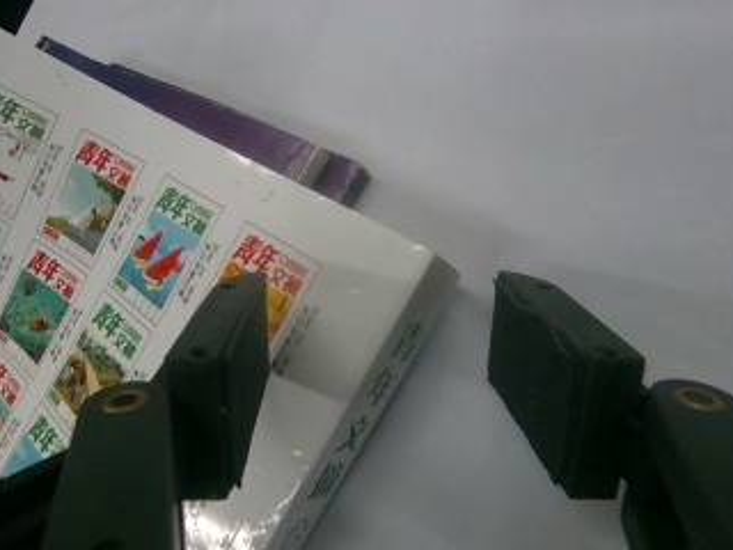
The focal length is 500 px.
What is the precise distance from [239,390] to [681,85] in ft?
0.358

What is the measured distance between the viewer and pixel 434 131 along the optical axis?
0.138m

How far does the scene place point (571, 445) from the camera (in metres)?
0.070

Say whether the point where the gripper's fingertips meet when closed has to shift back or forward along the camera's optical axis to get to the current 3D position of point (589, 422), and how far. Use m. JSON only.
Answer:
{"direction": "back", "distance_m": 0.045}

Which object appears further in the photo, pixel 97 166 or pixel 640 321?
pixel 97 166

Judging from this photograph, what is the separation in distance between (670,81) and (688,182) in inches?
0.97

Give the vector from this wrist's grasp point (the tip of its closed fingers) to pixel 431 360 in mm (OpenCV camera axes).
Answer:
(13, 13, 4)

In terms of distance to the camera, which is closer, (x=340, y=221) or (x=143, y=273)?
(x=340, y=221)

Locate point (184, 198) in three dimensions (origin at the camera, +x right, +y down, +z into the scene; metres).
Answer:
(-0.048, -0.020, 0.130)

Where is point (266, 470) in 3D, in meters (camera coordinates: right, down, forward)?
(-0.019, 0.038, 0.096)

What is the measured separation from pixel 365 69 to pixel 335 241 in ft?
0.276

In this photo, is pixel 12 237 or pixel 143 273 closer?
pixel 143 273

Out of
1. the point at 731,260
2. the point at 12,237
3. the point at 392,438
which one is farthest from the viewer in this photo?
the point at 12,237

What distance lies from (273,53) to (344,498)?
157 millimetres

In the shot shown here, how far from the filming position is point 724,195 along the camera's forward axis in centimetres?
9.9

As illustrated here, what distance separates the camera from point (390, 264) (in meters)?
0.094

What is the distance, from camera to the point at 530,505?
9.7 cm

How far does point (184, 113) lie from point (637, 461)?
0.560ft

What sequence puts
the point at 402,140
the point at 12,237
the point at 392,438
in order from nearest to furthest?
the point at 392,438
the point at 402,140
the point at 12,237

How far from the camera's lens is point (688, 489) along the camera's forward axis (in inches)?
2.13

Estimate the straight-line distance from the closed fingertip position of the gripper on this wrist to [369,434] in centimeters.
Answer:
3.1

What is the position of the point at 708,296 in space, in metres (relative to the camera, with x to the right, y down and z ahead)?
(0.063, 0.004, 0.095)

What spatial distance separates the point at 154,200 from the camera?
0.136 meters

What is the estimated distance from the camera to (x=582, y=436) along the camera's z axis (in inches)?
2.71

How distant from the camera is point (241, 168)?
0.119m

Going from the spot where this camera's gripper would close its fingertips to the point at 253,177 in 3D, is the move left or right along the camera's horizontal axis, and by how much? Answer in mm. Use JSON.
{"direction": "left", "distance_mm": 29}
